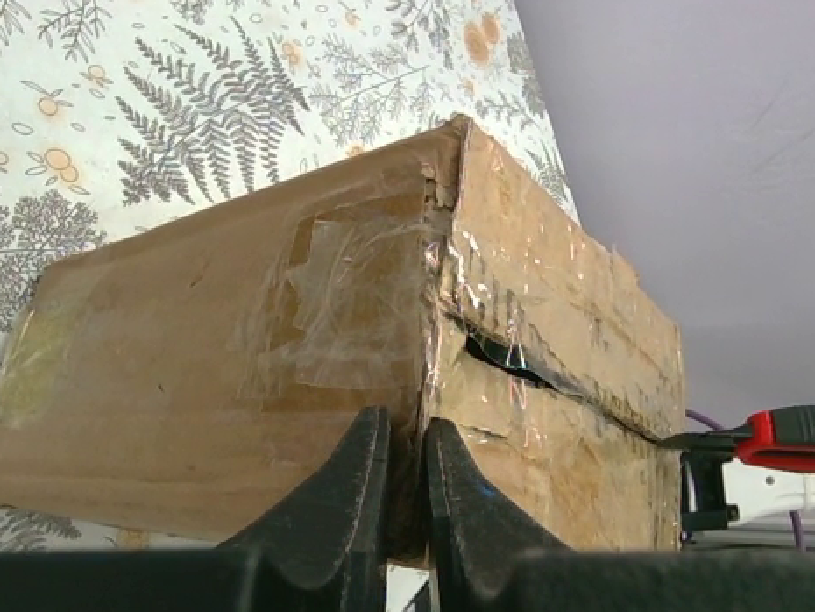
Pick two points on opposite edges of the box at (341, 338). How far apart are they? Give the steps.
True size ≈ 26.7 cm
Opposite edges: (13, 338), (679, 338)
Size in pixels = 679 - 13 = 666 px
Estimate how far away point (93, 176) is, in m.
0.320
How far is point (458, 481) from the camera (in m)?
0.103
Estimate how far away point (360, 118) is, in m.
0.482
